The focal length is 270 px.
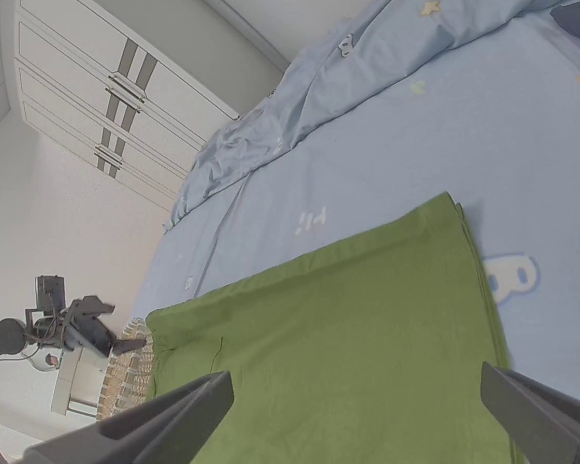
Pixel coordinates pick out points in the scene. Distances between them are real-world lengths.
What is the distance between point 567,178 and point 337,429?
23.8 cm

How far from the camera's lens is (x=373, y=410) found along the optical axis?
0.490ft

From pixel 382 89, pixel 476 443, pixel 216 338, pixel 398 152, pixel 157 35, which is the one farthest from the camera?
pixel 157 35

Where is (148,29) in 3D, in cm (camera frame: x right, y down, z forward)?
(-67.7, -89.6, 101.0)

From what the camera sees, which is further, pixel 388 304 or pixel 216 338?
pixel 216 338

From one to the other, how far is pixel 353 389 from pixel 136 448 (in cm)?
15.6

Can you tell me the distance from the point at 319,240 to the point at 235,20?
1.57 meters

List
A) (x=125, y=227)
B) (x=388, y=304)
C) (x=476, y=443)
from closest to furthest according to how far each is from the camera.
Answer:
(x=476, y=443)
(x=388, y=304)
(x=125, y=227)

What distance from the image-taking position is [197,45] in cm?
116.2

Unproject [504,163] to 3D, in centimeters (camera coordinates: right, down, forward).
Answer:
(16.4, -5.7, 16.4)

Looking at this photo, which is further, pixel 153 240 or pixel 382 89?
pixel 153 240

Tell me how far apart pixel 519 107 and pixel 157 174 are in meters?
2.18

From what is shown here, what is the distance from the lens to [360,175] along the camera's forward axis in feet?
1.00

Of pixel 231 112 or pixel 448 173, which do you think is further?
pixel 231 112

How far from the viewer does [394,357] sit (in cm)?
16.0

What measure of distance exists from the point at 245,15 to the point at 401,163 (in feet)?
5.05

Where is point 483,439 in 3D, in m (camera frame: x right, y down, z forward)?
(0.097, 0.113, 0.094)

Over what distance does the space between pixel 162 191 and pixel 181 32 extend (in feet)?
4.37

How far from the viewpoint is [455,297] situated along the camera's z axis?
14.8cm

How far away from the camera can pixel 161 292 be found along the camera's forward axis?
31.73 inches

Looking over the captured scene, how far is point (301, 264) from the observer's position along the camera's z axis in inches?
10.61

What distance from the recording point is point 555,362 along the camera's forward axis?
8.6 cm

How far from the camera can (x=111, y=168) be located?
206.3 cm
